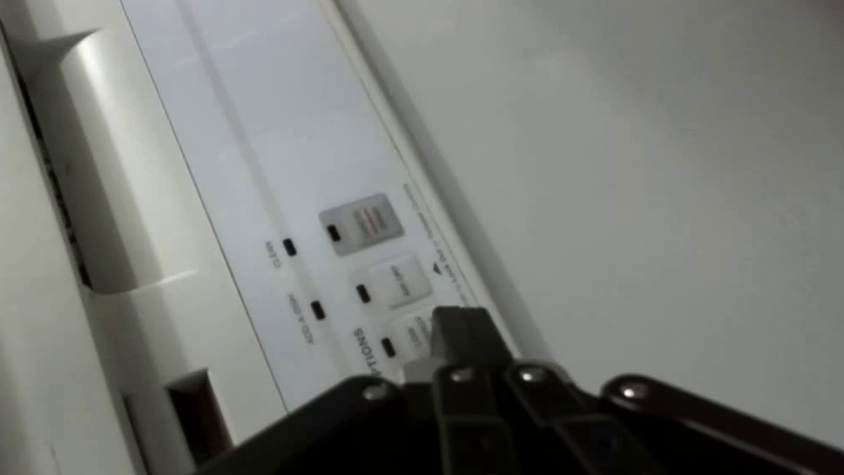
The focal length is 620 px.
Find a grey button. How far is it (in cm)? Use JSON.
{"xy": [361, 224], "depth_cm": 19.9}
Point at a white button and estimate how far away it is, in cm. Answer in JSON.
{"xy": [400, 280], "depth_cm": 19.4}
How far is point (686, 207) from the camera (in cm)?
27.4
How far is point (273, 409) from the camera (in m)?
0.170
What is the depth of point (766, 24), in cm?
38.5
